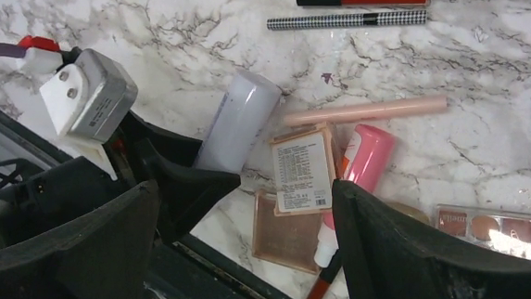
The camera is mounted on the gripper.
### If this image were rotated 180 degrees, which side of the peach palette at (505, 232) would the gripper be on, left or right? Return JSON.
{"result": "right"}

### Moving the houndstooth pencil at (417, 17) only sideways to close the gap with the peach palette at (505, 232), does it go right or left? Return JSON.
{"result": "right"}

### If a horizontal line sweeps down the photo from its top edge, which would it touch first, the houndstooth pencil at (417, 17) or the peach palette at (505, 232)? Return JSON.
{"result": "the houndstooth pencil"}

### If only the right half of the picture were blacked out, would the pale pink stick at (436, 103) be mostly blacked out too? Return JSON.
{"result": "yes"}

